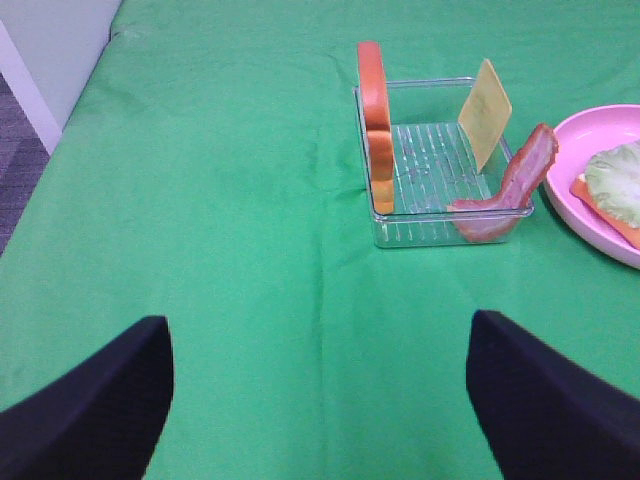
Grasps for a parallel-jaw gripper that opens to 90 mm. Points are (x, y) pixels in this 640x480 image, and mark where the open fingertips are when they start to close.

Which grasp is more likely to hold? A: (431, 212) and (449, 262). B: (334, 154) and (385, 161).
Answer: A

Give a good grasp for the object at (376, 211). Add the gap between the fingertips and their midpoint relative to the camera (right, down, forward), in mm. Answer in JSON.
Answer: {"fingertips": [[455, 146], [562, 166]], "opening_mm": 86, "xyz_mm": [160, -52, 419]}

